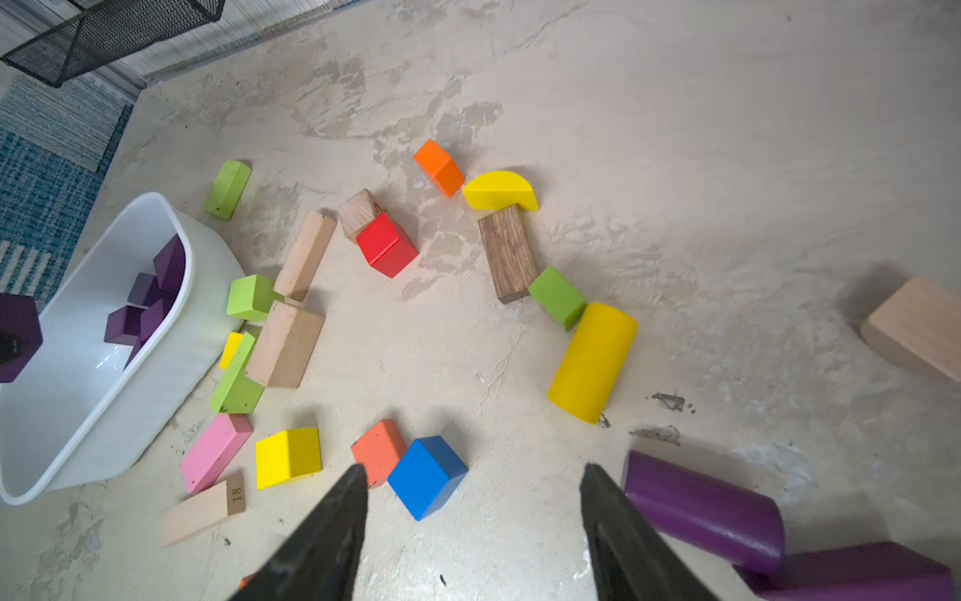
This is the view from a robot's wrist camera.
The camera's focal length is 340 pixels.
Compared with the purple cylinder brick at <701, 513>, does the yellow cylinder at <593, 361> have more room between it and the photo's bottom edge?
A: yes
B: no
A: yes
If someone named the wrong side of the blue cube at <427, 476> for the purple cylinder brick at <701, 513> from the camera's view, which side would the error say: right or left?
A: left
B: right
A: left
For a viewer looking at a mirror reflection of this photo, which item sits on the left-hand side, the yellow cylinder at <593, 361> or the blue cube at <427, 476>?
A: the blue cube
B: the yellow cylinder
B: the yellow cylinder
To approach the purple cylinder brick at <701, 513> from its side facing toward the gripper, should you come in from the right or left, in the camera's view?
A: left
B: right
A: left
